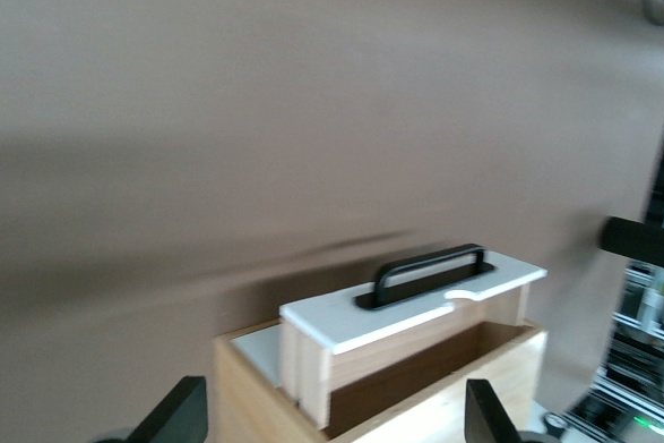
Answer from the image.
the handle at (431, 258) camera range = 44 centimeters
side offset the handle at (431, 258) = right by 8 centimeters
